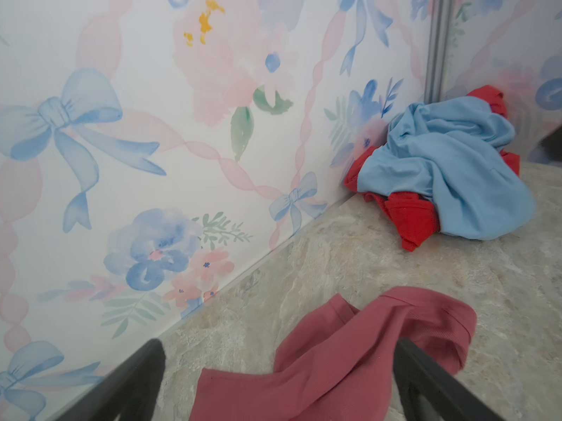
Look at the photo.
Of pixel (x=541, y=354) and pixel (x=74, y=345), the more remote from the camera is pixel (x=74, y=345).
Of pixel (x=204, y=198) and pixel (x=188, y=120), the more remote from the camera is pixel (x=204, y=198).
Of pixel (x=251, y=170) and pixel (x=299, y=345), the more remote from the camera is pixel (x=251, y=170).
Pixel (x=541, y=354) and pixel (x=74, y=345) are 678 millimeters apart.
